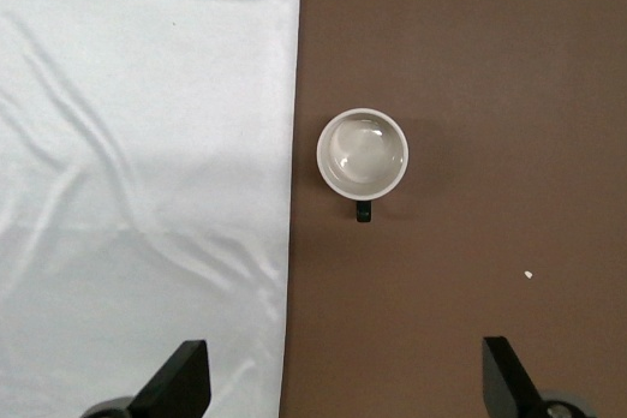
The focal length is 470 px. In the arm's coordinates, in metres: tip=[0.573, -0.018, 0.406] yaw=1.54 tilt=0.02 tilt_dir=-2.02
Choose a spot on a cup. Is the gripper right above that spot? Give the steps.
Cup: at (363, 153)
Going straight down, the gripper lands at: (369, 199)
Offset right in the picture ~ -0.009 m
Offset up in the picture ~ 0.044 m
Picture right, in the arm's axes = (cos(yaw), sin(yaw)) = (cos(1.54), sin(1.54)) = (0.031, 1.000)
Picture up, in the arm's axes = (-sin(yaw), cos(yaw)) = (-1.000, 0.031)
Move = offset right * picture right + offset up * picture up = -0.009 * (0.031, 1.000) + 0.044 * (-1.000, 0.031) = (-0.044, -0.008) m
Goal = tip + move = (0.573, -0.018) + (-0.044, -0.008) = (0.529, -0.026) m
Length of the move = sqrt((-0.044)**2 + (-0.008)**2) = 0.045 m
Lined up (within 0.02 m)? 0.045 >= 0.02, so no
